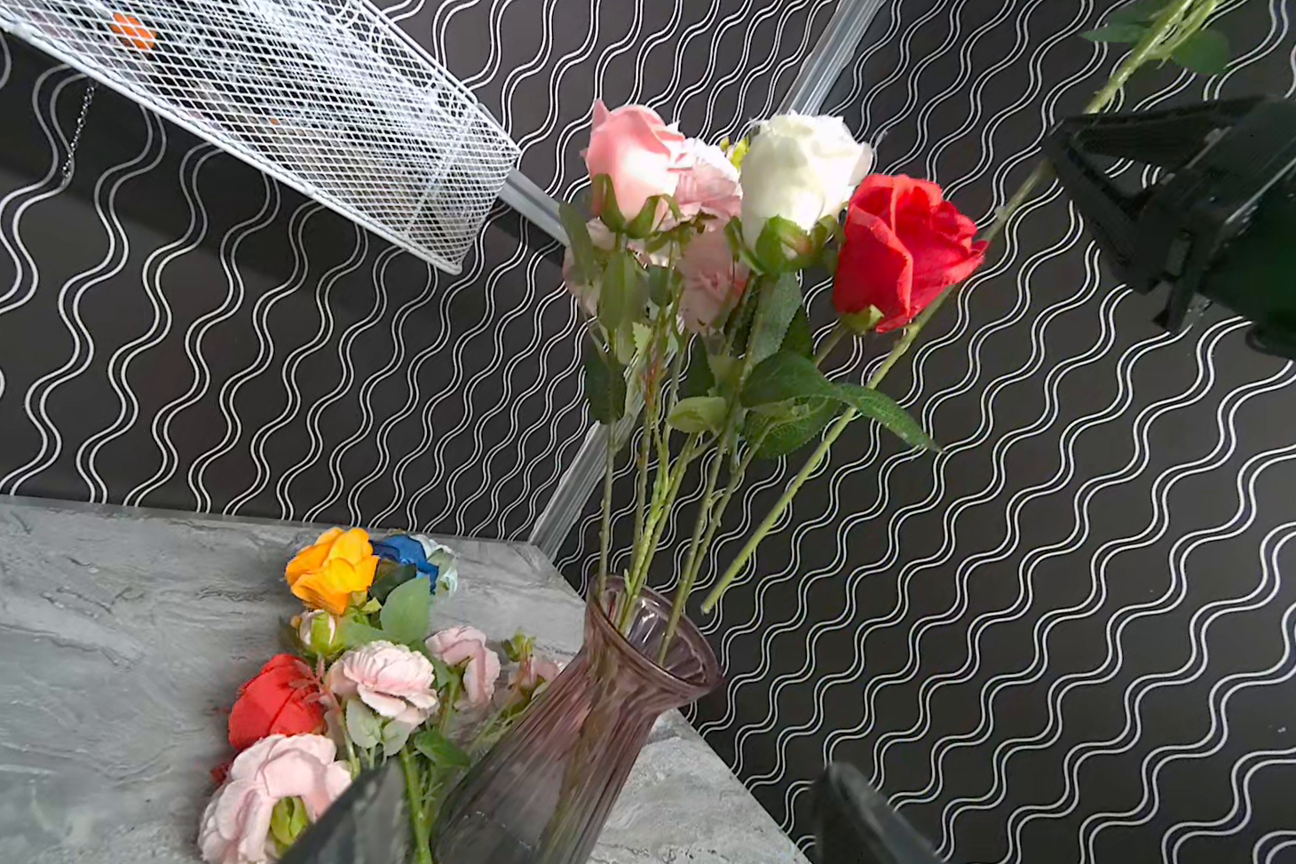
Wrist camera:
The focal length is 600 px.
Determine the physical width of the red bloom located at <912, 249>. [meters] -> 0.052 m
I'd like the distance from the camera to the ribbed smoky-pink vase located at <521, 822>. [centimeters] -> 36.4 cm
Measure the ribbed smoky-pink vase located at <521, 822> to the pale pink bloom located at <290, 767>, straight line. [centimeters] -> 13.6 cm
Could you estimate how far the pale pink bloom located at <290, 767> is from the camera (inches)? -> 13.3 in
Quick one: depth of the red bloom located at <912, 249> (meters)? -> 0.245 m
